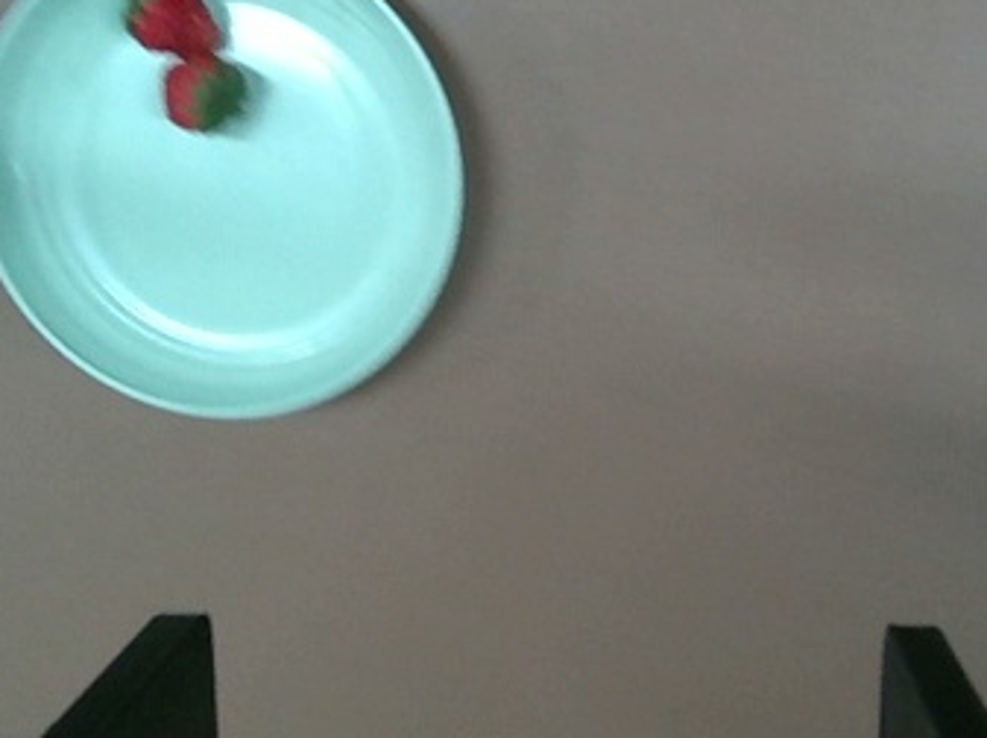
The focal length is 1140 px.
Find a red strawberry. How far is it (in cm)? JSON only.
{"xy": [165, 13], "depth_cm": 43.4}
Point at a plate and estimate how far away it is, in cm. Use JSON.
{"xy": [244, 267], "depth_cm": 47.4}
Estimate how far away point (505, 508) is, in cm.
49.7
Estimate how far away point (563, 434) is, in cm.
49.1
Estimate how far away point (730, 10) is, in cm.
45.8
